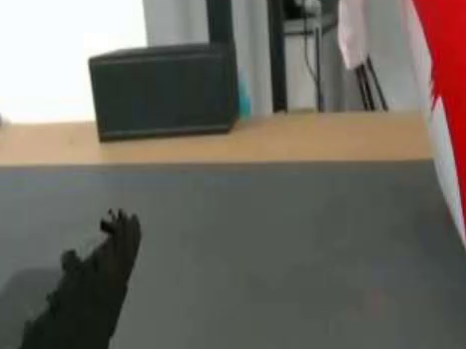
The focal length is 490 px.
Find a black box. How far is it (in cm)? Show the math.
Location: (165, 89)
Opposite edges: (93, 96), (236, 85)
Span in pixels = √((236 − 93)² + (96 − 85)²) = 143 px
Physical span ≈ 21.4 cm
Depth = focal length × physical span ÷ span in pixels = 490 × 21.4 ÷ 143 = 73.3 cm
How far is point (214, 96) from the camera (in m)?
0.72
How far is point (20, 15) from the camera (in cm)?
87.9
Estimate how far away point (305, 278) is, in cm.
35.9
